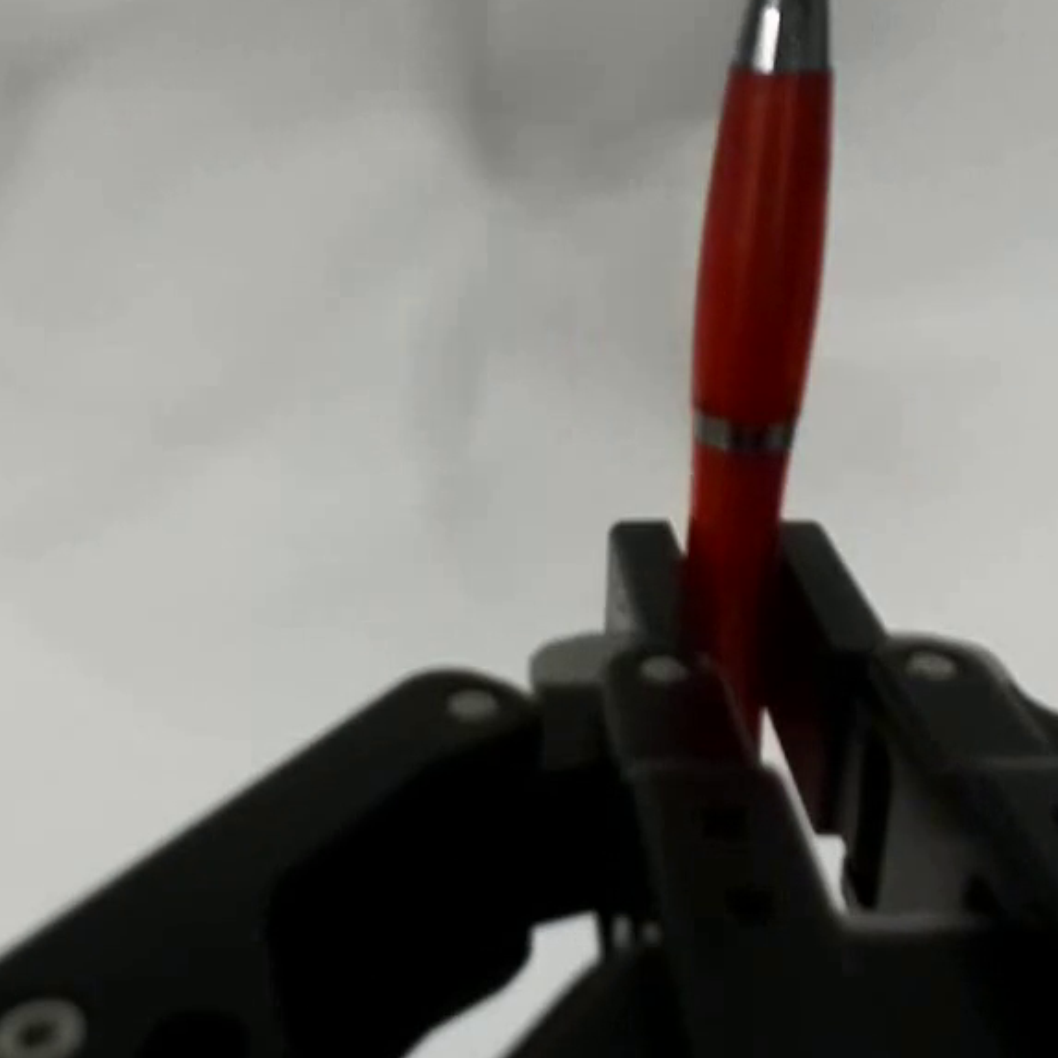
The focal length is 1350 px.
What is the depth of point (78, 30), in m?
0.265
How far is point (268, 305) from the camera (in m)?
0.289
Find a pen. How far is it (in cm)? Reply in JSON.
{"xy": [763, 237], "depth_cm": 14.0}
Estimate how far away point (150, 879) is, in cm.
9.8
